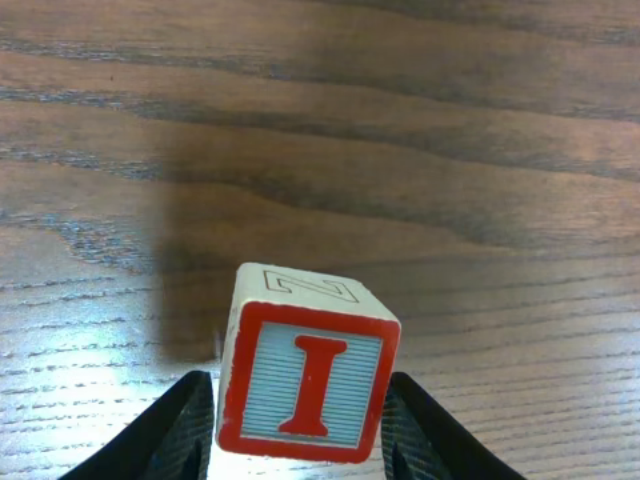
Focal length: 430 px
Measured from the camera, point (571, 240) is 120 millimeters away.
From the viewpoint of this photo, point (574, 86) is 113 millimeters away.
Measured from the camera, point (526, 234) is 117 millimeters away.
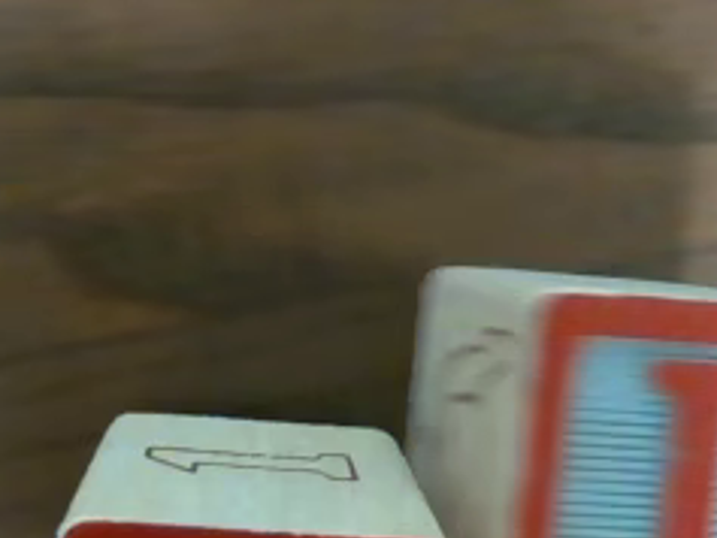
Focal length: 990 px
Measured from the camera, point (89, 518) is 71 millimeters away.
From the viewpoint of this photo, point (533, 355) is 82 millimeters away.
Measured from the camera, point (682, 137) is 117 millimeters away.
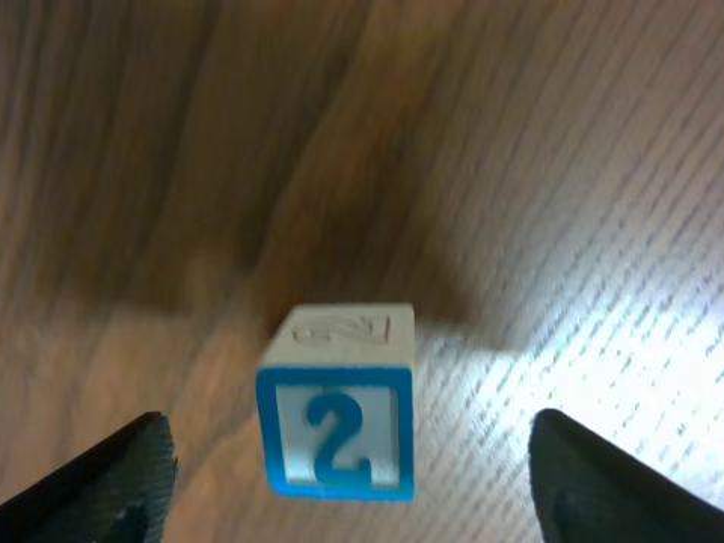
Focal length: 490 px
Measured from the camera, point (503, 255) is 112 millimeters away.
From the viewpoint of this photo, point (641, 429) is 119 millimeters away.
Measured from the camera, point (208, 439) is 135 millimeters away.
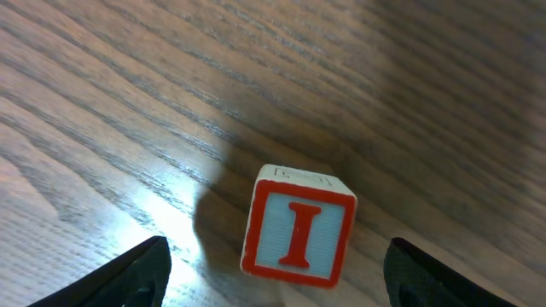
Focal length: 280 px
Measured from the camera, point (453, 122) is 109 millimeters away.
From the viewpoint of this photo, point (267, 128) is 111 millimeters away.
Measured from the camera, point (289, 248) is 82 millimeters away.
